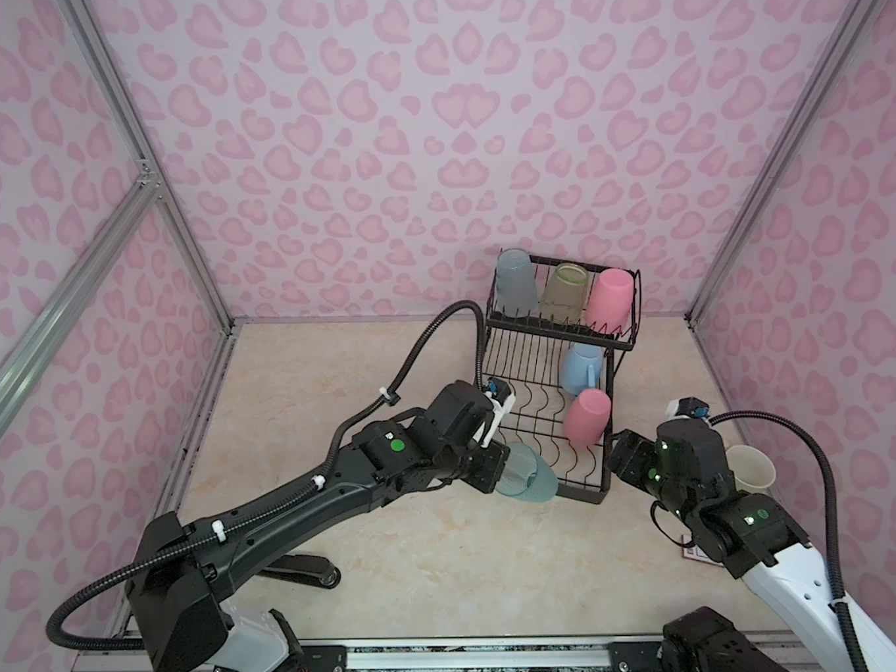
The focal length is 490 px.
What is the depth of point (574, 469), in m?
0.95
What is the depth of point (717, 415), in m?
0.65
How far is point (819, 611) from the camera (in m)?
0.46
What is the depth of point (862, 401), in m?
0.80
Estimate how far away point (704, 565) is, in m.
0.85
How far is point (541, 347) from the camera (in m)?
1.14
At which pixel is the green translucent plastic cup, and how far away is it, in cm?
(560, 305), 93.8 cm
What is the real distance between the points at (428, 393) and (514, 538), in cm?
35.7
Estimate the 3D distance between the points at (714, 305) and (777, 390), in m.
0.29
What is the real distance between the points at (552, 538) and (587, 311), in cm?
42.5
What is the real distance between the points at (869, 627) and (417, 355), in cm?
50.1
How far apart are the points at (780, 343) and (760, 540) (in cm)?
63.6
